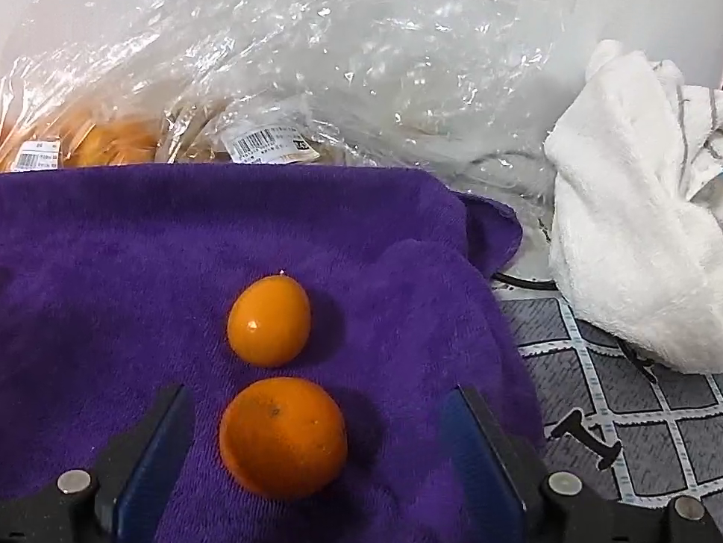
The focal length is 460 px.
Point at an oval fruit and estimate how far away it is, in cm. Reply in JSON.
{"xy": [268, 321], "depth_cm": 16.9}
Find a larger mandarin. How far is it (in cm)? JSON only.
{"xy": [283, 437], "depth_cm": 13.0}
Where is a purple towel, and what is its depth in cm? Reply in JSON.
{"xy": [131, 244], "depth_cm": 24.1}
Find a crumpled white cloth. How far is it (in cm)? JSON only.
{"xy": [662, 226], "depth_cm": 15.4}
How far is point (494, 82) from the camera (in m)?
0.28
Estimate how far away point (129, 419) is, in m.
0.16
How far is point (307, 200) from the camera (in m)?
0.24
